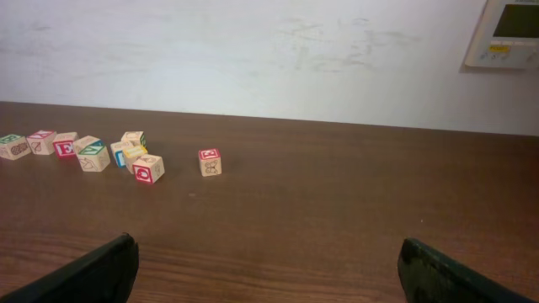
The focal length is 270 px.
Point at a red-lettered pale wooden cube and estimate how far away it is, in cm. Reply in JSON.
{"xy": [40, 140], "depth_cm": 44.3}
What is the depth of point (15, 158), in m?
0.44
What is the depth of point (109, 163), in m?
0.44
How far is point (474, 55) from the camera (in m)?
0.52
